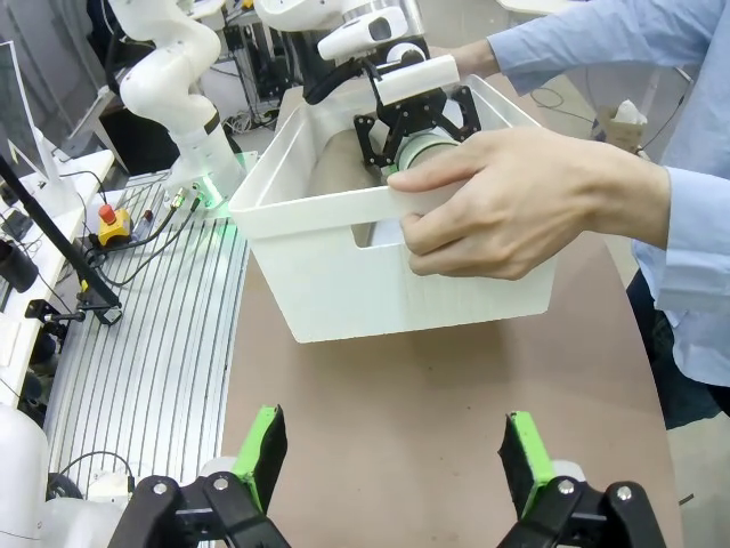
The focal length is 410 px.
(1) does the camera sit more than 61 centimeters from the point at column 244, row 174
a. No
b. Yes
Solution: b.
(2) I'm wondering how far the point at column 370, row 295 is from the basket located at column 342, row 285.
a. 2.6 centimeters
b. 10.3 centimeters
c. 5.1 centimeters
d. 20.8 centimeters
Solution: a.
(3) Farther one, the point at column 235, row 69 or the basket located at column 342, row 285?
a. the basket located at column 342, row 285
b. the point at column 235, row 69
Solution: b.
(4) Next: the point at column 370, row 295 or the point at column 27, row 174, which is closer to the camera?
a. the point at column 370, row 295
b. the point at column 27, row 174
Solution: a.
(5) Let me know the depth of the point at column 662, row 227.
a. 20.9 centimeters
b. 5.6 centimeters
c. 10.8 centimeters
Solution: a.
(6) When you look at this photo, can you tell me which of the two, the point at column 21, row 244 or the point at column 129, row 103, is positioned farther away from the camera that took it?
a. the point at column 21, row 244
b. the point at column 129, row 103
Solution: a.
